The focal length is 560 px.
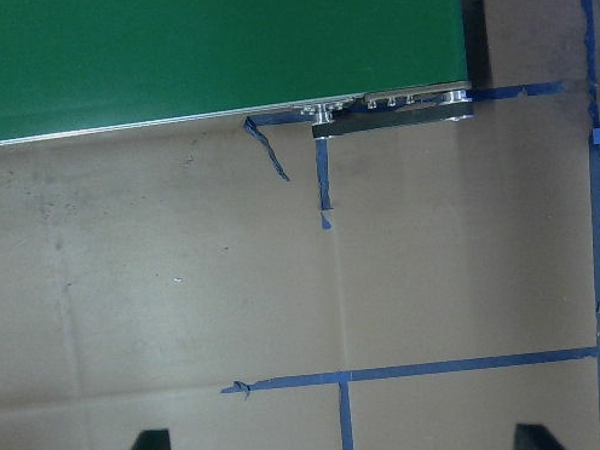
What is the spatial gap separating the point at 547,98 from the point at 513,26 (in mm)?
69

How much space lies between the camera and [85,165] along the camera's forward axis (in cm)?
50.3

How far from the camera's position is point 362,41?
422 mm

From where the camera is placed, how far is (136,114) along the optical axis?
0.427 m

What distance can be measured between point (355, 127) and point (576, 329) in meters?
0.280

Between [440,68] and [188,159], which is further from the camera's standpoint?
[188,159]

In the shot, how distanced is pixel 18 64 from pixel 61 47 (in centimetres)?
3.5

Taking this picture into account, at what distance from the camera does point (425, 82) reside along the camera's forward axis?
42.1cm

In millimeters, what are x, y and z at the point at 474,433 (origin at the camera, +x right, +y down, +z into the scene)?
(163, 195, 523)

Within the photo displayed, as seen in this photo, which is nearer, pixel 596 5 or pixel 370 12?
pixel 370 12

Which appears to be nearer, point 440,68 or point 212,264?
point 440,68

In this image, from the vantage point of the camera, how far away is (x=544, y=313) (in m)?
0.512

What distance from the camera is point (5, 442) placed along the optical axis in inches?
20.81

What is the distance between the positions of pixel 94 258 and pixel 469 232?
0.340 m

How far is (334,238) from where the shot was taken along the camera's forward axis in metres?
0.508

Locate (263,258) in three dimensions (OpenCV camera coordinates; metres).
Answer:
(-0.033, 0.030, 0.510)

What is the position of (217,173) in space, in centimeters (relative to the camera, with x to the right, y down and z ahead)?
(-7.4, -4.6, 50.3)

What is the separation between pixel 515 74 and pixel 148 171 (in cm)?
33.4

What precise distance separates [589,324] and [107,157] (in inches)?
18.19

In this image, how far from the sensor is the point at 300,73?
423 millimetres

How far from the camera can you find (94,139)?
0.501 meters
